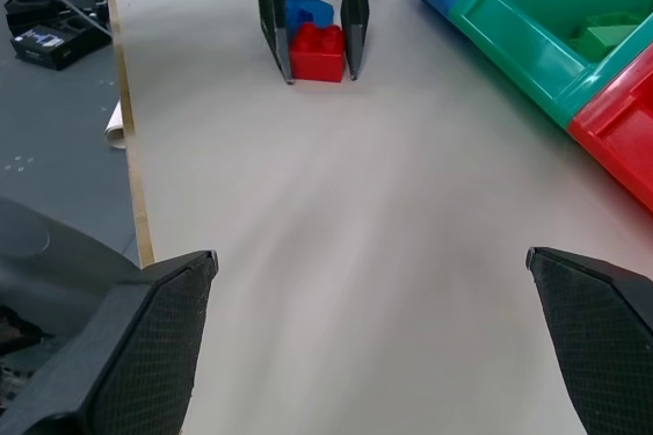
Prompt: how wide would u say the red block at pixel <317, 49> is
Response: 3.1 centimetres

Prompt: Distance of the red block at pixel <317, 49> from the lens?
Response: 27.2 centimetres

